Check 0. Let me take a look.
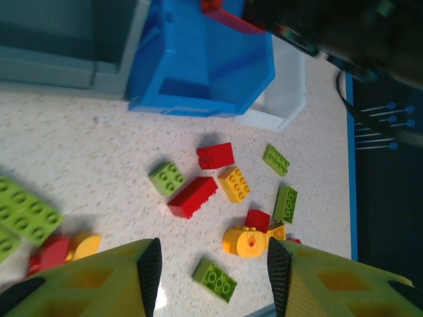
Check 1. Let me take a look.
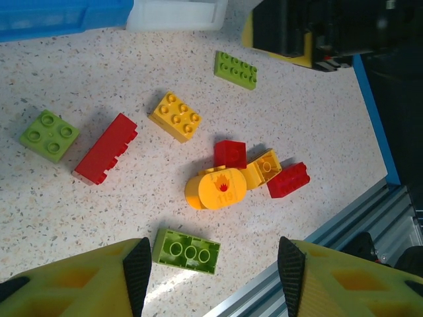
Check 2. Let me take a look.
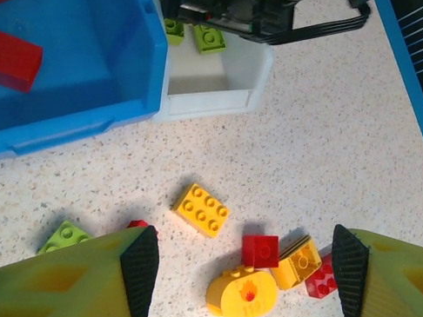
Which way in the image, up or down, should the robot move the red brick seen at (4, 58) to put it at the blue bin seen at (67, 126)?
down

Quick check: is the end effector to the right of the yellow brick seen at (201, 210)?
Yes

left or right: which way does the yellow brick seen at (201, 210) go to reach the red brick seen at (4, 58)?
left

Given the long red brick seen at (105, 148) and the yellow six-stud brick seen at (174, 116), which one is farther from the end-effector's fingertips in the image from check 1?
yellow six-stud brick

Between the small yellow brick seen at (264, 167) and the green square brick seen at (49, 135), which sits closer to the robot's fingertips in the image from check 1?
green square brick

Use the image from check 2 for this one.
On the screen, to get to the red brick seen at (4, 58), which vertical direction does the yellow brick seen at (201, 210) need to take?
up

